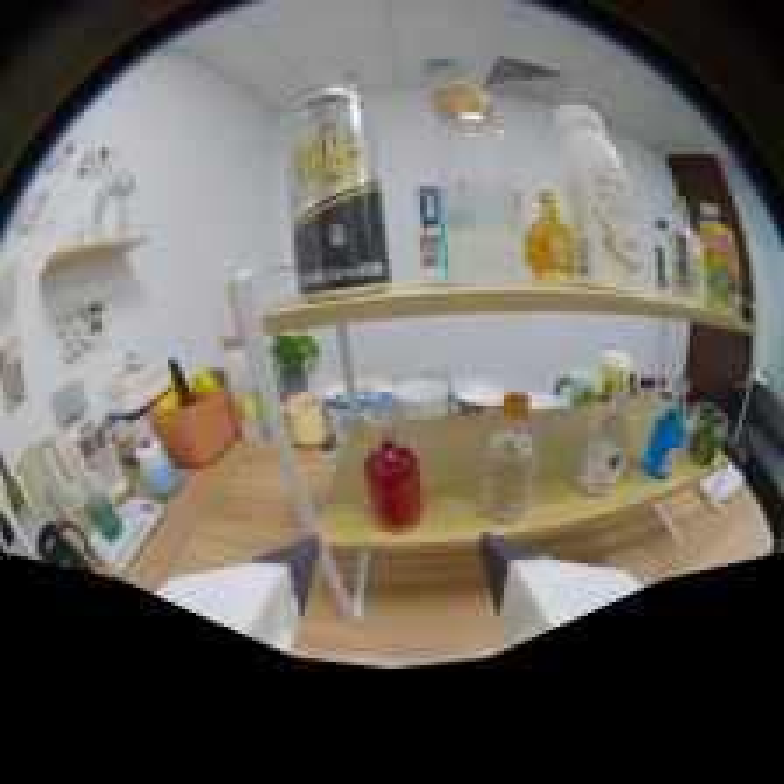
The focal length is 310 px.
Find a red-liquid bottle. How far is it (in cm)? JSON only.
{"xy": [390, 467], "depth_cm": 19.6}
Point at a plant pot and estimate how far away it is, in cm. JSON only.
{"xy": [295, 379], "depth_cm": 137.2}
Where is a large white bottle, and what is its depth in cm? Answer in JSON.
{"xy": [607, 250], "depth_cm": 13.5}
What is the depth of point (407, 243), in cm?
175.5
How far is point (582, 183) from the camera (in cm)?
12.6
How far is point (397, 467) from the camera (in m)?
0.196
